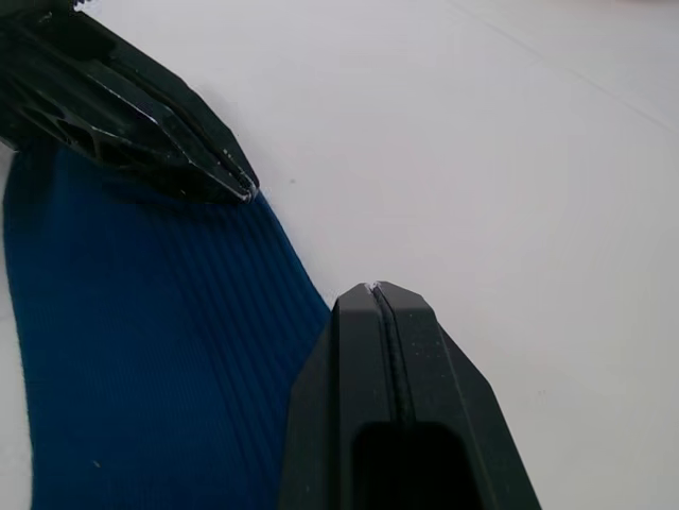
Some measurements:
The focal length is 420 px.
**Question:** Check which of point 90,27 and point 106,479 is farther from the camera. Tell me briefly.
**Answer:** Point 90,27 is deeper.

**Question:** How far away does point 84,106 sit from the point where this was shot (centimetres)? Tell me briefly.
**Answer:** Around 11.3 cm.

**Question:** Is point 296,232 farther from the camera than point 209,328, or is it the other way around? Tell me briefly.
**Answer:** My answer is point 296,232.

**Question:** Let me know the depth of point 124,410. (Unit: centimetres) Tell me briefly.
**Answer:** 9.4 cm, roughly.

